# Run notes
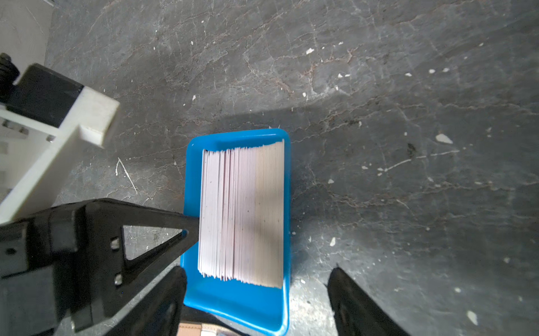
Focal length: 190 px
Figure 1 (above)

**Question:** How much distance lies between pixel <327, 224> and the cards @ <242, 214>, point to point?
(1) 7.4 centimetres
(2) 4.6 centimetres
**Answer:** 1

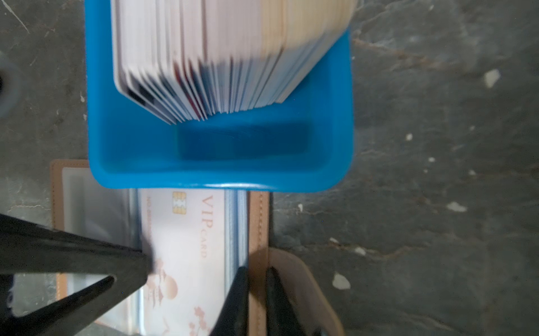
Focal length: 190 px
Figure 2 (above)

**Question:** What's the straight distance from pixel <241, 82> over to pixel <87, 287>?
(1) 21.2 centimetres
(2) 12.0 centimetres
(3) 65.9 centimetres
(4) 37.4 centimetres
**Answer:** 2

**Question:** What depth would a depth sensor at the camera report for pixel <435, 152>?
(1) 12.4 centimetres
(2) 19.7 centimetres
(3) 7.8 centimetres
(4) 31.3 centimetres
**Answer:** 3

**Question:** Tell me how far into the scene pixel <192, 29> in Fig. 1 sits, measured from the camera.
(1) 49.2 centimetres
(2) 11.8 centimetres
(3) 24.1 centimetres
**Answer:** 3

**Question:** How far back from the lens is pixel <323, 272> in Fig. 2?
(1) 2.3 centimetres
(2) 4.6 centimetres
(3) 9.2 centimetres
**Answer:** 3

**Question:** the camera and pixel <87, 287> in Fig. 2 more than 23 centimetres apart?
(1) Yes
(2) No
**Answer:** 2

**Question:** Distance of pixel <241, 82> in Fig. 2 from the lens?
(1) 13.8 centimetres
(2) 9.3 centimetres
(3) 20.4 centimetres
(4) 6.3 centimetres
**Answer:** 4

